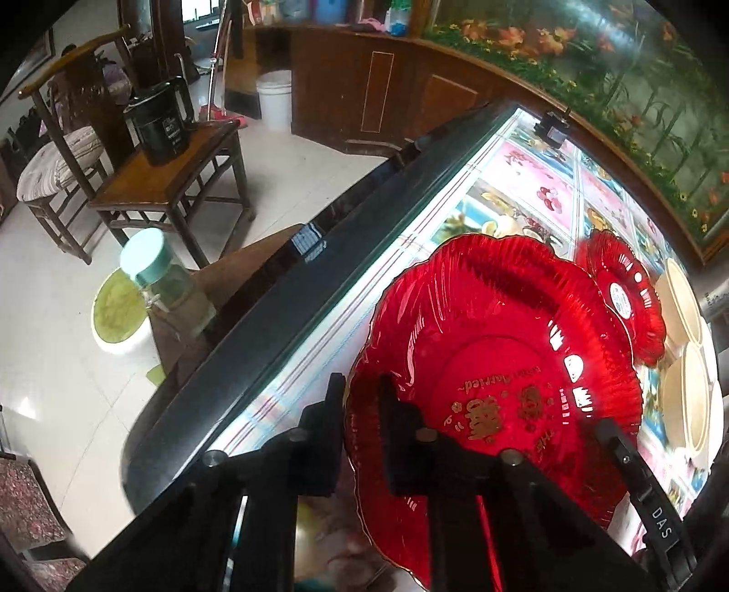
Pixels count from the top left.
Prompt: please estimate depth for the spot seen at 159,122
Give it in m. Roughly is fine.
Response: 0.48 m

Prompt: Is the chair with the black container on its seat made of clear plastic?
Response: No, it looks wooden.

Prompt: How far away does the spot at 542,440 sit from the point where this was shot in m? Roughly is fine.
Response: 0.14 m

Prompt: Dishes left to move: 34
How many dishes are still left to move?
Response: 34 dishes

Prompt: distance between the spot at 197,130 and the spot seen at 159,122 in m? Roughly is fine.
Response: 0.19 m

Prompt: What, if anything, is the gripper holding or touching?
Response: The gripper seems to be at the rim of a large red dish, with its jaws on either side of the edge.

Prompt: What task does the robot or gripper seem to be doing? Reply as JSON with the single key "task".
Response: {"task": "handling a red dish on a table"}

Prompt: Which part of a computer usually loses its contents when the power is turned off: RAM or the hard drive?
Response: RAM

